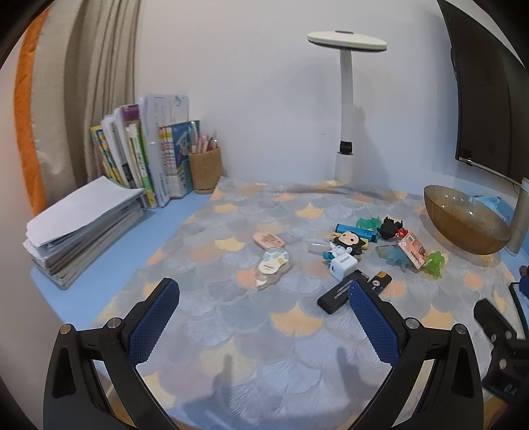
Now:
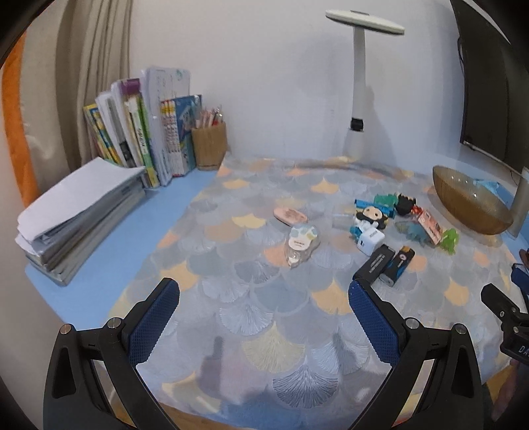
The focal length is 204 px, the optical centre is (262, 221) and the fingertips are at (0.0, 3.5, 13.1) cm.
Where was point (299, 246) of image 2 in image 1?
[268, 269]
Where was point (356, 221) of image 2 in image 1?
[331, 246]
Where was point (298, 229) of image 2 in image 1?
[271, 253]
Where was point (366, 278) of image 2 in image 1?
[331, 303]
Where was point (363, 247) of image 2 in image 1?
[334, 273]
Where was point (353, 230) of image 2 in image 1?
[326, 255]
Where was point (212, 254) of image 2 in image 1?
[191, 273]
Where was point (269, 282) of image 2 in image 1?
[235, 301]
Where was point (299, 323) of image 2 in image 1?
[255, 341]
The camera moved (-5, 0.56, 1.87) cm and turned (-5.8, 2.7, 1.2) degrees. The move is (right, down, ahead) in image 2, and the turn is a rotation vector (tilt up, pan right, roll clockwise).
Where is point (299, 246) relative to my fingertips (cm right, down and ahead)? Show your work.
In image 1: (268, 269)
Lens distortion: small
Without the rotation = (268, 269) rotated by (5.8, -2.7, -1.2) degrees = (259, 248)
Parallax in x = 259 - 299 = -40 px
Pixels from centre = 259 - 262 = -3 px
Depth = (focal length × move right - pixels from centre × move ahead) / parallax = (204 × (-5) - (-3) × 1.87) / (-40) = (-1020 - (-5.61)) / (-40) = -1014.39 / (-40) = 25.4 cm
Right of the camera = (x - centre x) × depth / focal length = (299 - 262) × 25.4 / 204 = 4.6 cm
Down from the camera = (y - centre y) × depth / focal length = (246 - 221) × 25.4 / 204 = 3.1 cm
From the fingertips = (right, down, depth) - fingertips = (4.6, 3.1, 25.4) - (0.0, 3.5, 13.1) = (4.6, -0.4, 12.3) cm
Between the fingers? no
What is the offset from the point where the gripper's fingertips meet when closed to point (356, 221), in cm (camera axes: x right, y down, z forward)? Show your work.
In image 1: (331, 246)
Lens distortion: too large to triangulate
Estimated depth ≈ 28.4 cm
Right of the camera ≈ 14.1 cm
Down from the camera ≈ 0.0 cm
From the fingertips = (right, down, depth) - fingertips = (14.1, 0.0, 28.4) - (0.0, 3.5, 13.1) = (14.1, -3.5, 15.3) cm
Between the fingers? no
